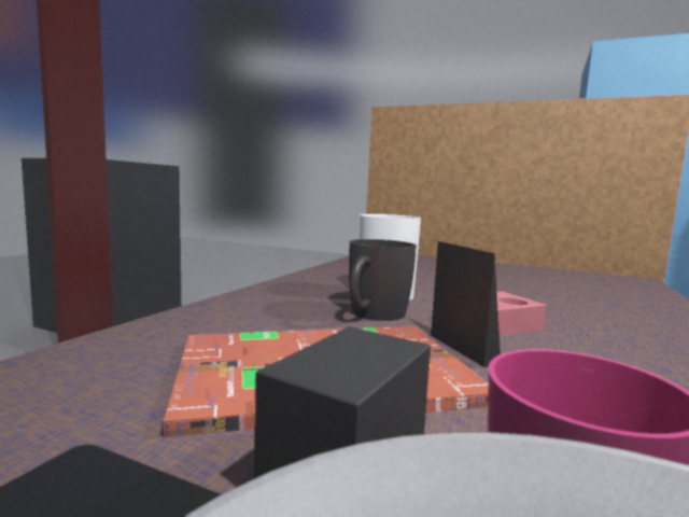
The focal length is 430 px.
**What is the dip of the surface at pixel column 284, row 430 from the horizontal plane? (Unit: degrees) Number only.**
90

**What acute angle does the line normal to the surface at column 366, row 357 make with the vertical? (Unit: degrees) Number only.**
0

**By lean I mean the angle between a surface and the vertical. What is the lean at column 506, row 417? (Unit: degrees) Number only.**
3

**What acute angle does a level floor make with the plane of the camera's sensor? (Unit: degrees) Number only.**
81

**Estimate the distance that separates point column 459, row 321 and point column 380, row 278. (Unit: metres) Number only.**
0.11

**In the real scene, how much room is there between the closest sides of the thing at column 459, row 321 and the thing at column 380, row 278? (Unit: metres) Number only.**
0.05

